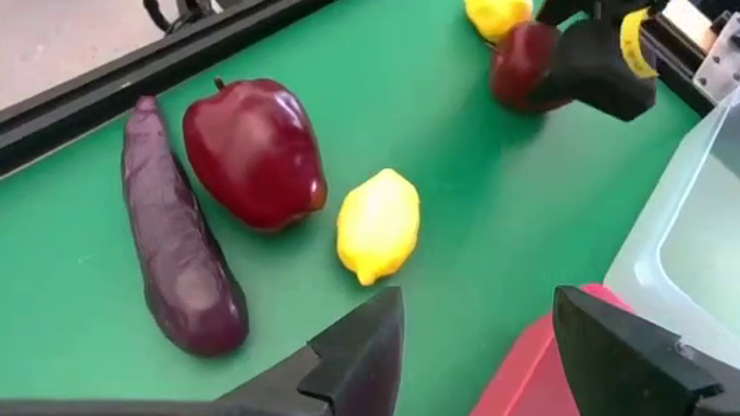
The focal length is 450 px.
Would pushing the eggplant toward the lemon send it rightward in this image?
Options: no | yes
yes
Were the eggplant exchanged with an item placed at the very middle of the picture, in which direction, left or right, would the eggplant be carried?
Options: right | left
right
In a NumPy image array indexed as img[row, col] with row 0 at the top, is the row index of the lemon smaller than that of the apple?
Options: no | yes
no
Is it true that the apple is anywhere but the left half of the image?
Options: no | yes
no
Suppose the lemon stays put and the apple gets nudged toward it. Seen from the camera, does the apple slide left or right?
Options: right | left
right
